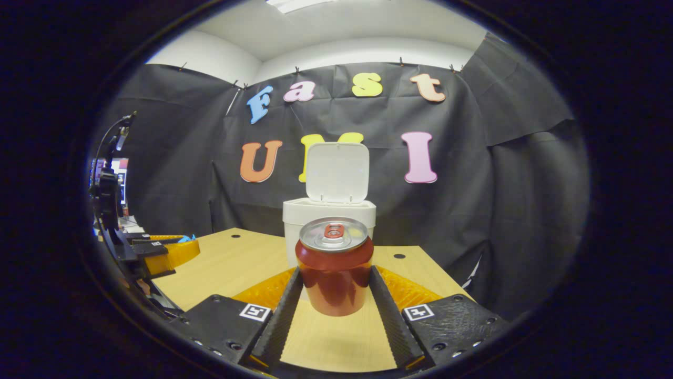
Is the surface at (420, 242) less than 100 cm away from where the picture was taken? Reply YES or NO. YES
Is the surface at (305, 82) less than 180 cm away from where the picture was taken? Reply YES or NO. YES
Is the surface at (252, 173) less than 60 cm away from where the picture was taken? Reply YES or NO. NO
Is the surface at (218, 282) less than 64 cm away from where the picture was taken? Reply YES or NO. YES
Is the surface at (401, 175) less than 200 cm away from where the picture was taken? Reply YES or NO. YES
